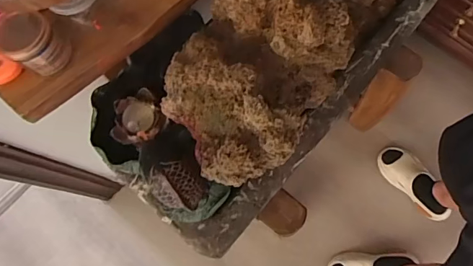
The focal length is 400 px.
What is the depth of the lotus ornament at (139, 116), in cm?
67.3
